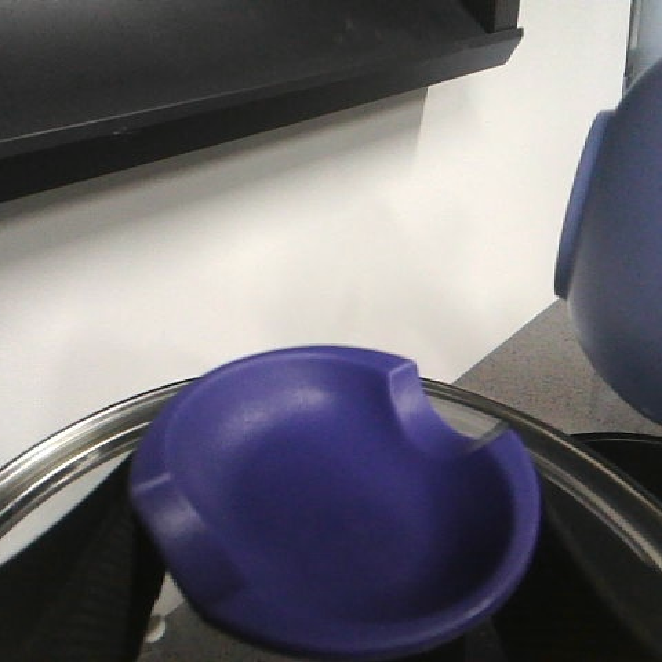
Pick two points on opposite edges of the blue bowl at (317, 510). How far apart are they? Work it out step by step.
True size ≈ 5.8 cm
Edges: (132, 490), (538, 514)
Size in the image = √((538 − 132)² + (514 − 490)²) = 407 px
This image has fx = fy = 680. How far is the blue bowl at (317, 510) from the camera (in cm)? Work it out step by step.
Distance from the camera = focal length × true size / size in the image = 680 × 5.8 / 407 = 9.7 cm
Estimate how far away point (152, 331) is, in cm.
38.3
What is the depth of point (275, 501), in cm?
10.7
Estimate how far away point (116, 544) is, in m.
0.105
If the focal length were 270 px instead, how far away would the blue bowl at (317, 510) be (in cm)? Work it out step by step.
Distance from the camera = focal length × true size / size in the image = 270 × 5.8 / 407 = 3.8 cm
